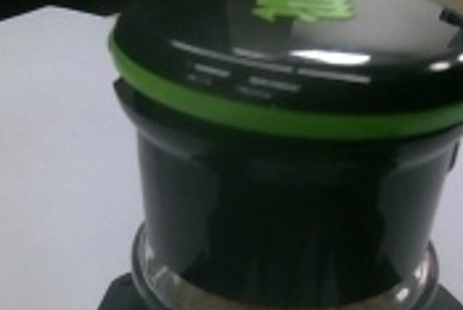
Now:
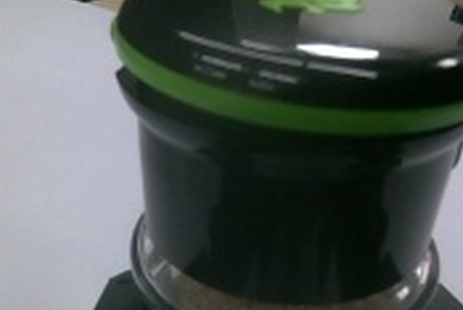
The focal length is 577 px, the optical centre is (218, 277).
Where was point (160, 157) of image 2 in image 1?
on the gripper
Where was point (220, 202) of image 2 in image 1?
on the gripper
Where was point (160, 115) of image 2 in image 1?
on the gripper
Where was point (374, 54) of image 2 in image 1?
on the gripper
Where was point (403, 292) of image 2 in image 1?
on the gripper
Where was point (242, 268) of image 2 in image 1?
on the gripper
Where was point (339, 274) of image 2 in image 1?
on the gripper
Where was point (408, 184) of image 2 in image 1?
on the gripper
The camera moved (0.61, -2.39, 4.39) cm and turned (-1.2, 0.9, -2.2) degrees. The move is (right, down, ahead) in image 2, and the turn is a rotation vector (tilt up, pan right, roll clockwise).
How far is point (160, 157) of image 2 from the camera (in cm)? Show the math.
Match in image 1: it moves with the camera, so can't triangulate
Depth ≈ 5.3 cm
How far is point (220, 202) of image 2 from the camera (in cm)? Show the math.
Match in image 1: it moves with the camera, so can't triangulate
Depth ≈ 5.0 cm
